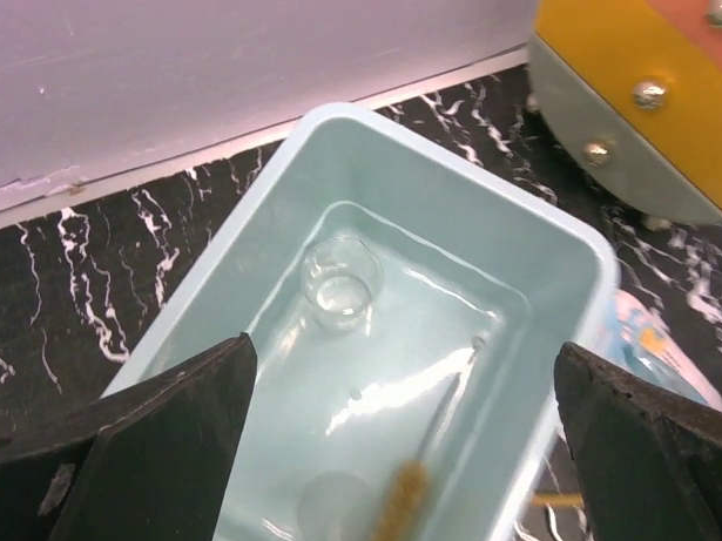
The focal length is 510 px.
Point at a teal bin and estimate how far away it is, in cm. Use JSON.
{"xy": [419, 384], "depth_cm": 40.8}
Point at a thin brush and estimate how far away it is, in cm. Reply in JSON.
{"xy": [409, 489], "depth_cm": 37.6}
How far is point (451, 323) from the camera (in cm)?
42.5
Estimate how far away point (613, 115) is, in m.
0.395
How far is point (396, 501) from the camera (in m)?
0.374
